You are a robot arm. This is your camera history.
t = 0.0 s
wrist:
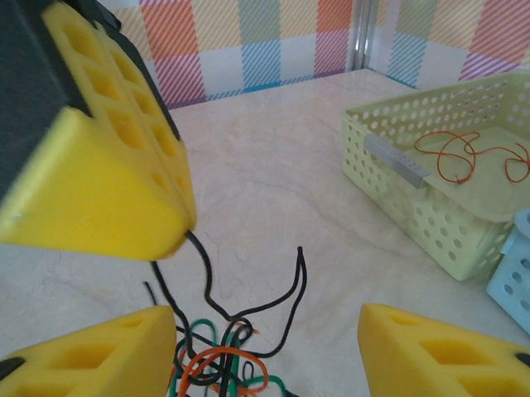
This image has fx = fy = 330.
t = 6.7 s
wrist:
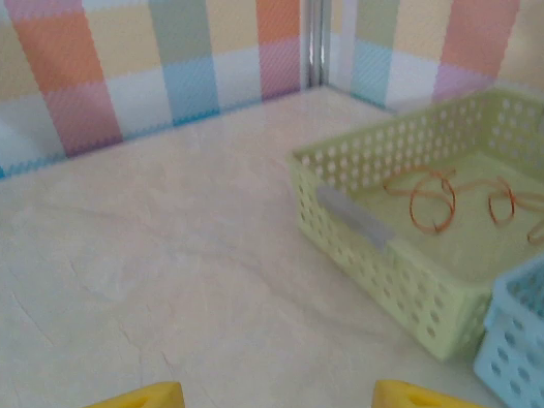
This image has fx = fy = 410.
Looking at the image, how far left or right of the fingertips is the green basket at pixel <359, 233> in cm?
6.0cm to the right.
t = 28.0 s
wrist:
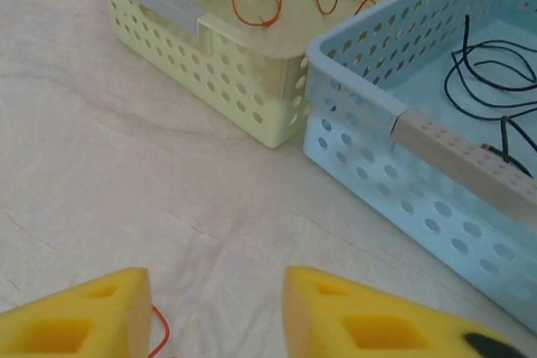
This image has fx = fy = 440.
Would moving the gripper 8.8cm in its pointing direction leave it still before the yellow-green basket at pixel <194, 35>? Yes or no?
yes
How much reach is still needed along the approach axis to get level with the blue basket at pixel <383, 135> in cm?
12.2cm along the approach axis.
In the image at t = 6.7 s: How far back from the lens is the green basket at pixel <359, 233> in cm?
It's about 28.7cm away.
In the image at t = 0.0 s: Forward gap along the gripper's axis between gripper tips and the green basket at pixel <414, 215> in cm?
19.7cm in the pointing direction.
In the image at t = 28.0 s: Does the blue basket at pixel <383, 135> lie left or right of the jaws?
It's right for the blue basket at pixel <383, 135>.
